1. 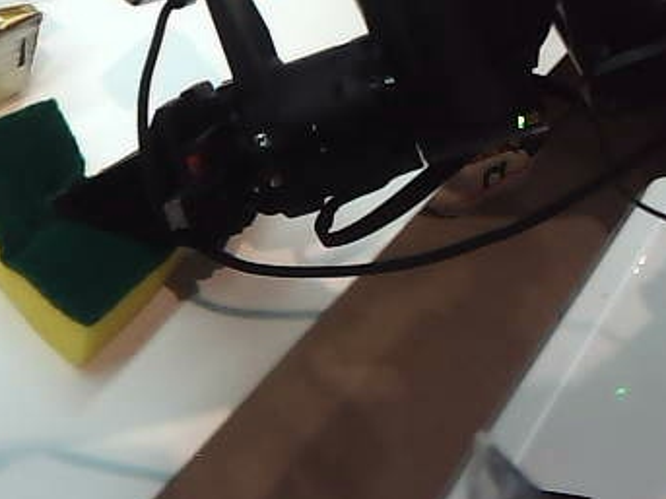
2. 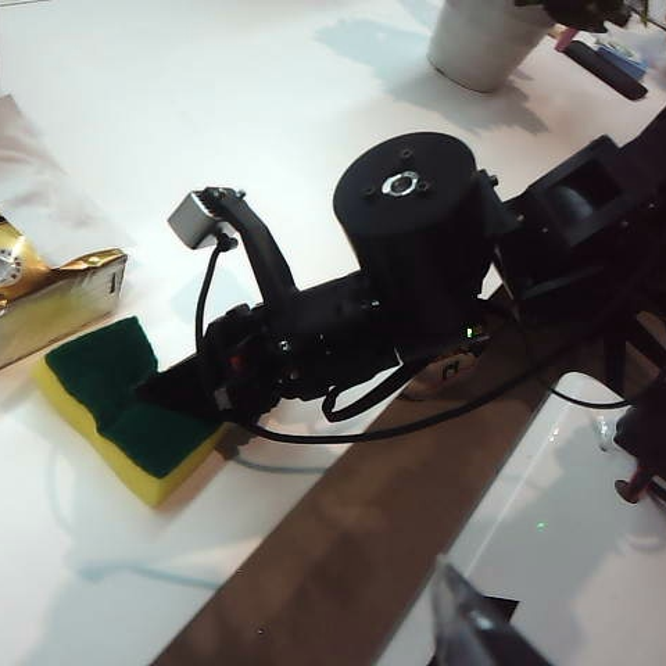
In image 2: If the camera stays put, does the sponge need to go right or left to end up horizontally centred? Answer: right
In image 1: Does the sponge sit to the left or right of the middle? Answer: left
